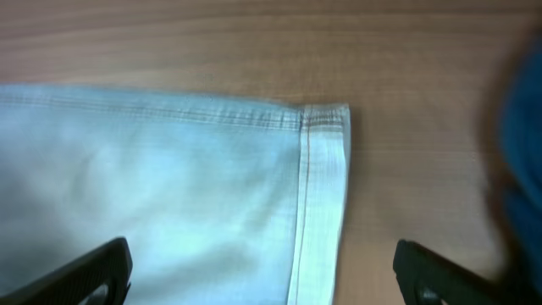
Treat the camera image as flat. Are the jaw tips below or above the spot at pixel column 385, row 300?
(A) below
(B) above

(B)

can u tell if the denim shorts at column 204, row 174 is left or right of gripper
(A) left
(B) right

(A)

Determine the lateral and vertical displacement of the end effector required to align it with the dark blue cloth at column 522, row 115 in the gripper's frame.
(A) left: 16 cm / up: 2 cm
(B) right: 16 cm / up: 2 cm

(B)

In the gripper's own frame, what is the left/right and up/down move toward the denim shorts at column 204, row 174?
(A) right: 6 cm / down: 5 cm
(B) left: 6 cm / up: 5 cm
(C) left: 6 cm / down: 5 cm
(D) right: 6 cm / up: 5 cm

(C)

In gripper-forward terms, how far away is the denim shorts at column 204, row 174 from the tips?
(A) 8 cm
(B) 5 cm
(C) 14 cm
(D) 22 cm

(C)

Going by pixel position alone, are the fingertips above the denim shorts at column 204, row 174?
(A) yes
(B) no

(B)

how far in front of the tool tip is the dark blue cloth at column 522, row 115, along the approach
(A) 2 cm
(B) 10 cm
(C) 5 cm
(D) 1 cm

(B)

